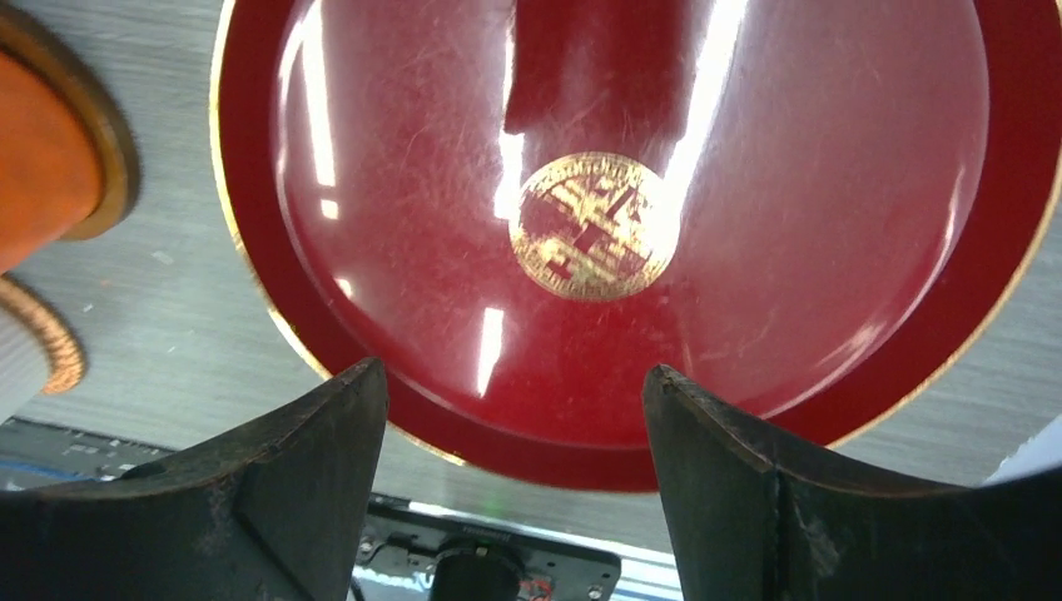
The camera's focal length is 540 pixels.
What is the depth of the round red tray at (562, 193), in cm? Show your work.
Physical size: about 30.0 cm
Edge pixels: (238, 245), (1035, 245)
Size in pixels = 1035 - 238 = 797 px
Depth = focal length * physical size / size in pixels = 540 * 30.0 / 797 = 20.3 cm
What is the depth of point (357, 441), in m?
0.123
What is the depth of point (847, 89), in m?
0.182
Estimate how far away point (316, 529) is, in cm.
10.0
